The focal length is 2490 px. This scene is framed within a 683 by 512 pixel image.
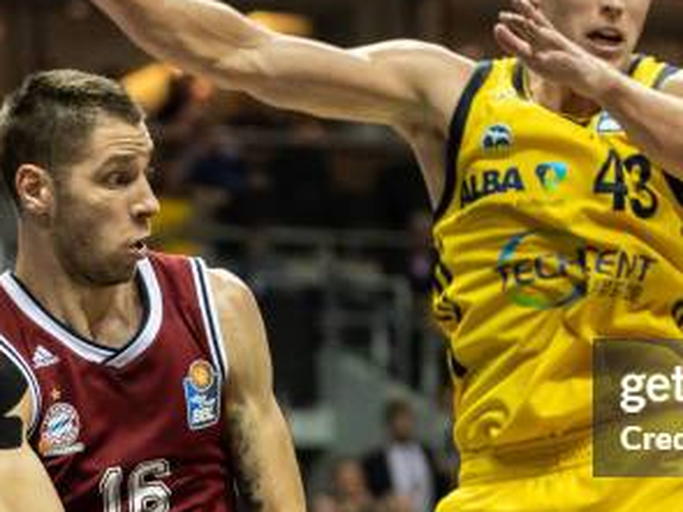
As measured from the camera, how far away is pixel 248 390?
5.56m

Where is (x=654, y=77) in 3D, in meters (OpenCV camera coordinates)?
(0.77, -0.44, 6.14)

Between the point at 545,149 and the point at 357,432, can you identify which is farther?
the point at 357,432

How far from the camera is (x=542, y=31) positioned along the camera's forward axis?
5.41 m

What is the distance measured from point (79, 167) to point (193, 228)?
11.5m

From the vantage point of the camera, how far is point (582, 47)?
6.06 meters

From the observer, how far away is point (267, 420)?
18.3 feet

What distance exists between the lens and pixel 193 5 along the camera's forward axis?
6207 millimetres

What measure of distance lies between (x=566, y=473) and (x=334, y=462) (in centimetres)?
967

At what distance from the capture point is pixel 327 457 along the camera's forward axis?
629 inches

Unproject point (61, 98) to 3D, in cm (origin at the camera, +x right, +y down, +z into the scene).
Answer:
(-61, -35, 550)

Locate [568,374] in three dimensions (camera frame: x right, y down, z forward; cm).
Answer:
(55, 29, 606)

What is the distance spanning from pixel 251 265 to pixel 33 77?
1153 centimetres

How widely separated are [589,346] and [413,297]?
1144cm

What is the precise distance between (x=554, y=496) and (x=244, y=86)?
1.28m

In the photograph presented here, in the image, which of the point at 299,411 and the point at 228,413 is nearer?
the point at 228,413

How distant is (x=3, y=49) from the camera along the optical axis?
22.9 meters

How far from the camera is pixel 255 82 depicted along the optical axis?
20.5 feet

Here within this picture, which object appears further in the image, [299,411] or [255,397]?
[299,411]

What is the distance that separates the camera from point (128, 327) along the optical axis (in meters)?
5.58

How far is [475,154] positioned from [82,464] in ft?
4.50
